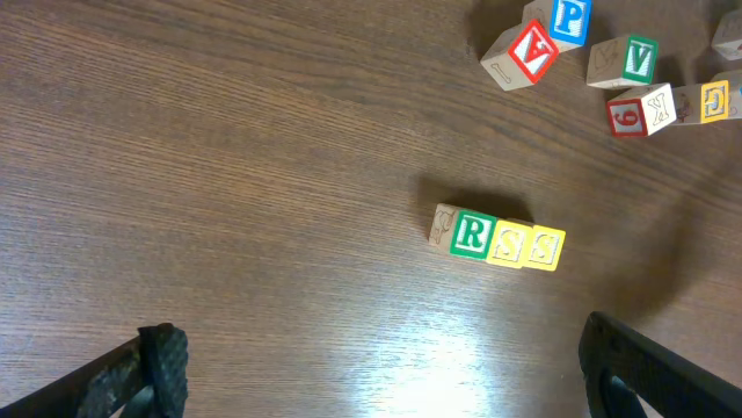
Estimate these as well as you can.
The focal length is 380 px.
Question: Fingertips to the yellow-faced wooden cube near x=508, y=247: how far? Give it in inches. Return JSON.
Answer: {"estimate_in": 7.4}

